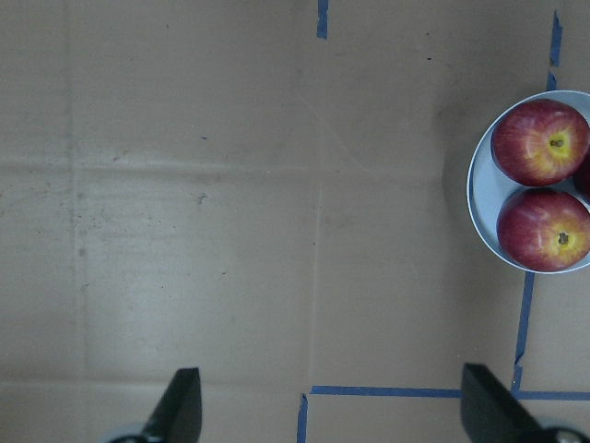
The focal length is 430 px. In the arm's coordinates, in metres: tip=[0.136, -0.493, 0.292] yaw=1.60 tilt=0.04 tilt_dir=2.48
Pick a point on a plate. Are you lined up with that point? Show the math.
Plate: at (490, 186)
Where the gripper would land: (304, 257)
Gap right in the picture ≈ 0.191 m
Gap up in the picture ≈ 0.069 m
Picture right, in the arm's axes = (cos(yaw), sin(yaw)) = (cos(1.60), sin(1.60)) = (-0.029, 1.000)
Picture up, in the arm's axes = (-sin(yaw), cos(yaw)) = (-1.000, -0.029)
Move = gap right · picture right + gap up · picture up = 0.191 · (-0.029, 1.000) + 0.069 · (-1.000, -0.029) = (-0.075, 0.189) m
Goal = tip + move = (0.136, -0.493) + (-0.075, 0.189) = (0.061, -0.304) m
Distance to move = √((-0.075)² + 0.189²) = 0.203 m
Lined up (within 0.02 m)? 0.203 ≥ 0.02, so no
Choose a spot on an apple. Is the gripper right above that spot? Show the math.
Apple: at (541, 138)
Where the gripper would land: (304, 257)
Gap right in the picture ≈ 0.204 m
Gap up in the picture ≈ 0.109 m
Picture right, in the arm's axes = (cos(yaw), sin(yaw)) = (cos(1.60), sin(1.60)) = (-0.029, 1.000)
Picture up, in the arm's axes = (-sin(yaw), cos(yaw)) = (-1.000, -0.029)
Move = gap right · picture right + gap up · picture up = 0.204 · (-0.029, 1.000) + 0.109 · (-1.000, -0.029) = (-0.115, 0.201) m
Goal = tip + move = (0.136, -0.493) + (-0.115, 0.201) = (0.021, -0.292) m
Distance to move = √((-0.115)² + 0.201²) = 0.232 m
Lined up (within 0.02 m)? 0.232 ≥ 0.02, so no
